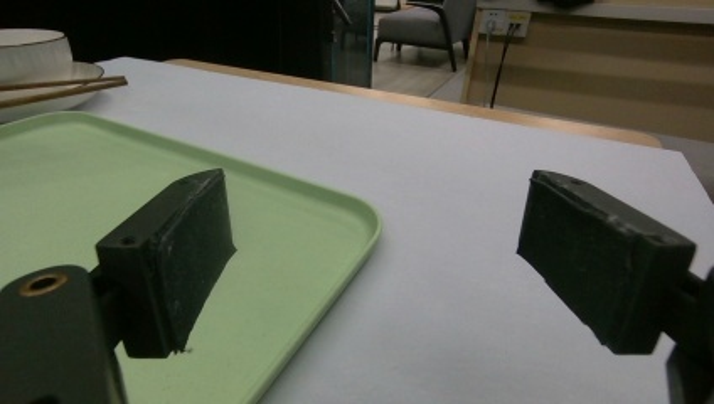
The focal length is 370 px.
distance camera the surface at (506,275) ~20.6 centimetres.
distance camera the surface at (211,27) ~134.5 centimetres.
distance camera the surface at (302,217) ~24.5 centimetres.
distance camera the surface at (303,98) ~46.1 centimetres.
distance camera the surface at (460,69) ~307.3 centimetres.
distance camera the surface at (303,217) ~24.5 centimetres.
